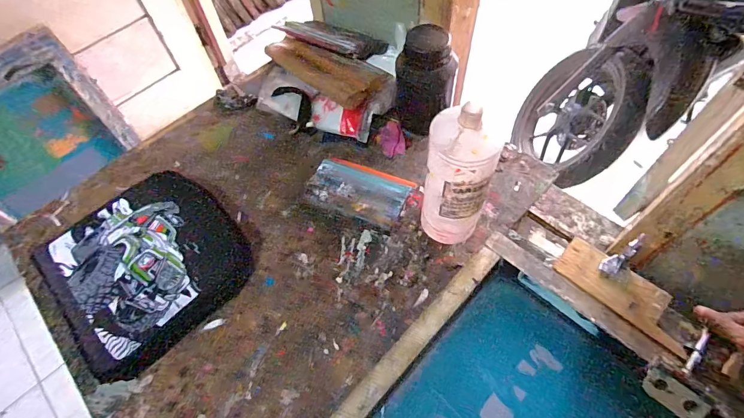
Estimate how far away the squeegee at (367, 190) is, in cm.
62.4
